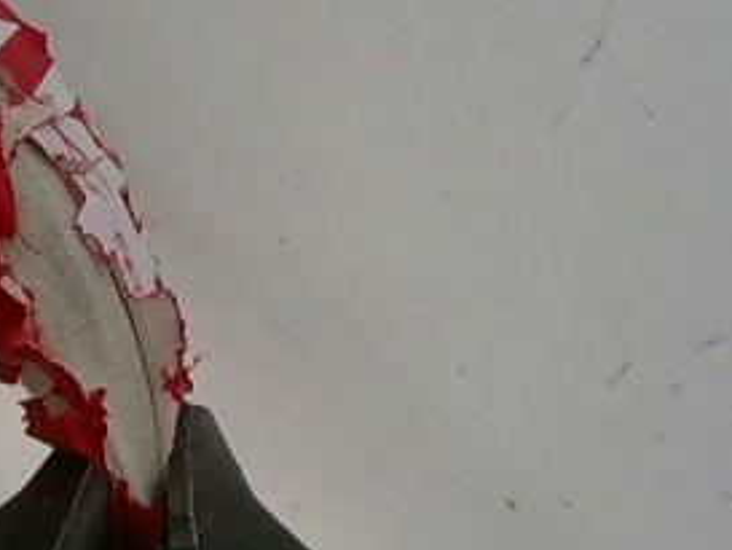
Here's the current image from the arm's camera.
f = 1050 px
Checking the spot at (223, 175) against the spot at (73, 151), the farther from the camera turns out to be the spot at (223, 175).
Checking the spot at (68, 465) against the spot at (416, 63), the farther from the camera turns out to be the spot at (416, 63).
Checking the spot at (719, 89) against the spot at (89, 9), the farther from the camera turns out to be the spot at (719, 89).
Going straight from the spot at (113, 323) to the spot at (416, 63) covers 0.326 meters.
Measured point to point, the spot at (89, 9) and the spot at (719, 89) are 0.264 meters apart.
